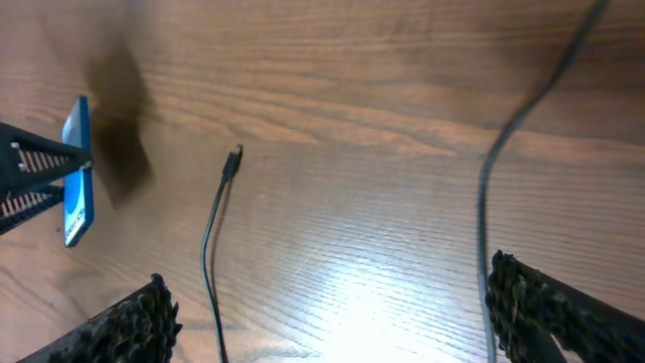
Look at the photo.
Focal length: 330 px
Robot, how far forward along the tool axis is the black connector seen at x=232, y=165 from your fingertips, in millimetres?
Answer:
215
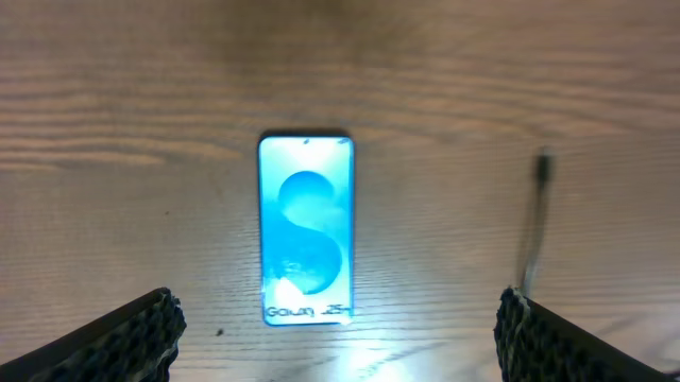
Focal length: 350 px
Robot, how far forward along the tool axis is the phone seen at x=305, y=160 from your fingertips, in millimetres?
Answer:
182
